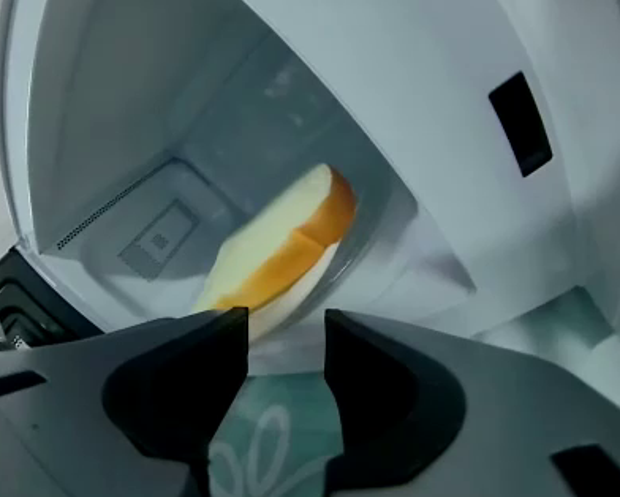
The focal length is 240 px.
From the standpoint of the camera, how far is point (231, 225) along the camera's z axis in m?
0.38

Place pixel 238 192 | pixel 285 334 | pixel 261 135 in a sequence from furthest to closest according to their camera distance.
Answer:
1. pixel 238 192
2. pixel 261 135
3. pixel 285 334

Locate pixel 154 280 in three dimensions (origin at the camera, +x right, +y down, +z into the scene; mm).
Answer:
(-196, 49, 274)

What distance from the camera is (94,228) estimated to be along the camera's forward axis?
0.21 m

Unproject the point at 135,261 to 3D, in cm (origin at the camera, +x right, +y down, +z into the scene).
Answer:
(-21.8, 2.6, 26.2)

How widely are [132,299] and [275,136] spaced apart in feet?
0.92

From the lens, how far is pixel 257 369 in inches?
7.01

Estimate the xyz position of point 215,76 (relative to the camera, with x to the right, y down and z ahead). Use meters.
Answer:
(-0.118, -0.212, 0.234)

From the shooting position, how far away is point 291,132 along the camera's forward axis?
0.30 meters

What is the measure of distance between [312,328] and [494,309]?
9.4 cm

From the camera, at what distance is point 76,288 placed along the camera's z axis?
0.18m

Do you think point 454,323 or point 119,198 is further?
point 119,198

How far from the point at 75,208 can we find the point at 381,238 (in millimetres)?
290

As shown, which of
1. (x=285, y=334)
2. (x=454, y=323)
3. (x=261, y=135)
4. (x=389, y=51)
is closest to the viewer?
(x=389, y=51)

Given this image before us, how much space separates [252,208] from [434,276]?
13.48 inches

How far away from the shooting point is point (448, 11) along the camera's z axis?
28 mm

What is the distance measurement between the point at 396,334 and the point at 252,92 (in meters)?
0.32

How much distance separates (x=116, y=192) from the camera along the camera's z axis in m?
0.24

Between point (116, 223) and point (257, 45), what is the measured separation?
0.934 ft

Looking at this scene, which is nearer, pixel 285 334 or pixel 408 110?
pixel 408 110

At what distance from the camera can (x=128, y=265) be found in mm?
253

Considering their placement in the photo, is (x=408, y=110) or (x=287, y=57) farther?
(x=287, y=57)

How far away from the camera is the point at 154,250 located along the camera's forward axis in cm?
28.7
